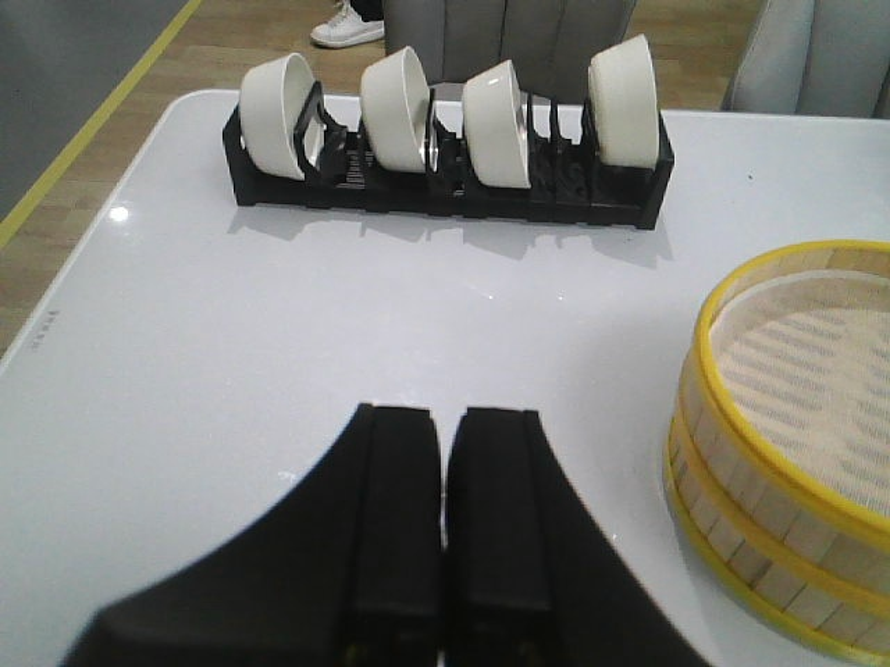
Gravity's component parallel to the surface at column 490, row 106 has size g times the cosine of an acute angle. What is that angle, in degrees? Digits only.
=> 47
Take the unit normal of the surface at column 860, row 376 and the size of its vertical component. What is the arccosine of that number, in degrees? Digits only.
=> 6
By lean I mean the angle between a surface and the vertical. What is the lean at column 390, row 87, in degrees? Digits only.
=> 60
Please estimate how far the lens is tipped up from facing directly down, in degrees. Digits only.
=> 42
